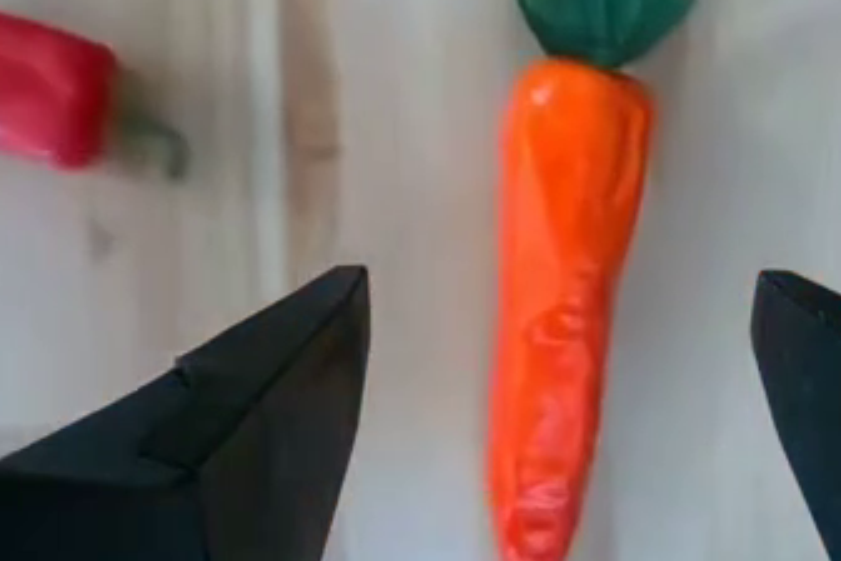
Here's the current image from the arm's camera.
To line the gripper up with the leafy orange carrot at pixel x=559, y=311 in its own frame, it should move 3 mm right and 46 mm down.
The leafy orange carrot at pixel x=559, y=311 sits 92 mm from the gripper's fingertips.
